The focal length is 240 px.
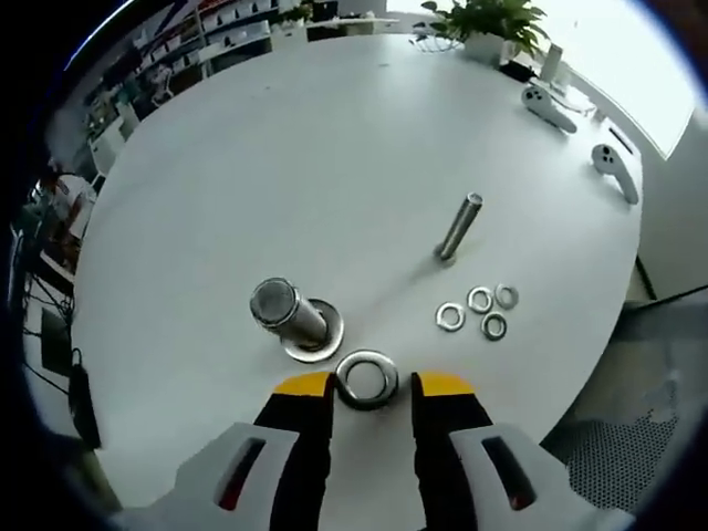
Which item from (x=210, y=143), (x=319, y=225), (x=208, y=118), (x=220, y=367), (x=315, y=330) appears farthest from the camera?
(x=208, y=118)

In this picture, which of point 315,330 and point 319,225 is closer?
point 315,330

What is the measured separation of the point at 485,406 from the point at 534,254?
0.414ft

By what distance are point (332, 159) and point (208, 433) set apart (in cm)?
24.9

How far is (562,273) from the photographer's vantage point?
15.3cm

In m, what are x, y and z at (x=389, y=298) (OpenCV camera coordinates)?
(0.013, 0.018, 0.145)

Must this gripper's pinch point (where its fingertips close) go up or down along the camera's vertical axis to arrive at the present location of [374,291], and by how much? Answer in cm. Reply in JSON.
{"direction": "up", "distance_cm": 3.7}

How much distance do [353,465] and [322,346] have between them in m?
0.076

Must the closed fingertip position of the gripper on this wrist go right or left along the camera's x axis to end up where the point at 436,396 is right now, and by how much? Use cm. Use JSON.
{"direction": "right", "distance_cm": 2.8}

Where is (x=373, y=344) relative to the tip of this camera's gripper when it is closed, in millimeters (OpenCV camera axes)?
(5, -7, 9)

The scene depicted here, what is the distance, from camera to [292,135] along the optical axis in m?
0.224

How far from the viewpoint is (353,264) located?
0.155 metres

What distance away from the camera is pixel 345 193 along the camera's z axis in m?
0.183

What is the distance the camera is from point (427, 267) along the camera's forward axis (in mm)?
154

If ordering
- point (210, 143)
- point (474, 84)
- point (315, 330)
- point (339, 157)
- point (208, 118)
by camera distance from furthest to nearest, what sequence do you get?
point (474, 84)
point (208, 118)
point (210, 143)
point (339, 157)
point (315, 330)

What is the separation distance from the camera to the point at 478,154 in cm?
21.3

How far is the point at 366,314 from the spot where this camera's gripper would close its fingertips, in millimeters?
29

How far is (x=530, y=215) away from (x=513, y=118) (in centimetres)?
23.7

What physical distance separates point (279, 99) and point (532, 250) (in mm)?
397

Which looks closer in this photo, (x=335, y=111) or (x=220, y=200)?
(x=220, y=200)

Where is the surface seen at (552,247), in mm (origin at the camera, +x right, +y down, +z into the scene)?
(165, -20, 164)

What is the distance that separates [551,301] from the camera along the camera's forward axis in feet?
0.468

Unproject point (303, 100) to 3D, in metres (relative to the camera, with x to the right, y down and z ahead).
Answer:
(-0.098, -0.251, 0.270)

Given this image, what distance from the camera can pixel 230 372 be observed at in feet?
0.401

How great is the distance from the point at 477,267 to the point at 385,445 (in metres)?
0.132

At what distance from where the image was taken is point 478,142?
0.737 feet

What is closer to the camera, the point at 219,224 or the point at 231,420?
the point at 231,420
